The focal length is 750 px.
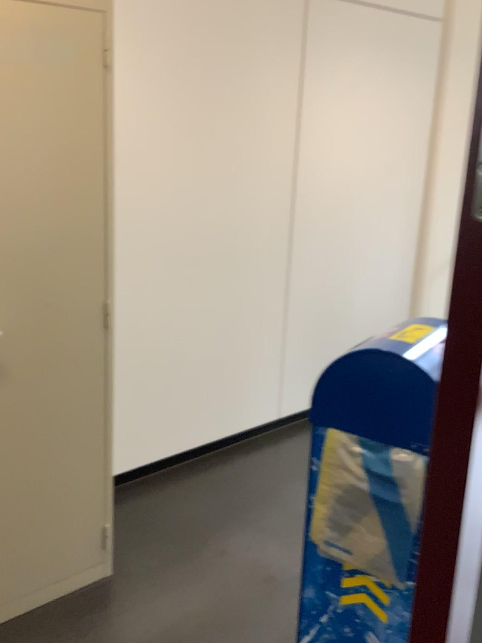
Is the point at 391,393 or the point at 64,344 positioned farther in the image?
the point at 64,344

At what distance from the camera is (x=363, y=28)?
3.66 m

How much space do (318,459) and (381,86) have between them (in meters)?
2.54

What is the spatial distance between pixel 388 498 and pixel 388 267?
8.41 feet

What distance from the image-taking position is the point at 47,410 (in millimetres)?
2344

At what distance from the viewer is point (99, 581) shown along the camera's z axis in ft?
8.46

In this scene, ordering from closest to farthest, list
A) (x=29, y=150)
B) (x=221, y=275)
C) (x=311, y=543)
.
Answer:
(x=311, y=543)
(x=29, y=150)
(x=221, y=275)

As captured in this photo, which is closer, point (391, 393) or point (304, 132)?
point (391, 393)

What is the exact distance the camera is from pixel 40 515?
2.41 metres

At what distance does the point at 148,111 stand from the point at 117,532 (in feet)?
5.30

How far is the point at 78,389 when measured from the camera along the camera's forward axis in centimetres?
241

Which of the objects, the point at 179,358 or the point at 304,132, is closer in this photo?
the point at 179,358

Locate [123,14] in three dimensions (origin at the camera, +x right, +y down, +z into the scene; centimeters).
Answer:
(-42, -111, 267)

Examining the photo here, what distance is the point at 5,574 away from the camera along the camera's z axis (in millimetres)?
2356

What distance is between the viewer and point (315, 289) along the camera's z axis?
3875 mm

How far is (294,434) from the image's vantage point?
3.88 meters

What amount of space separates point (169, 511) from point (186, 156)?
146cm

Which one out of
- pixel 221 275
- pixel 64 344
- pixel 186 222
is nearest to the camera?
pixel 64 344

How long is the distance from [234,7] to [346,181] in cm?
109

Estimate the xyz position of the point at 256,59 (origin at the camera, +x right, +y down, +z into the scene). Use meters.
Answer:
(0.07, -1.14, 3.23)

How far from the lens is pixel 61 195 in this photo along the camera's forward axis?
2204mm

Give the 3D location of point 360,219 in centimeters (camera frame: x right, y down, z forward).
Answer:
(64, -54, 396)

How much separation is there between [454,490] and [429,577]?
0.14 meters
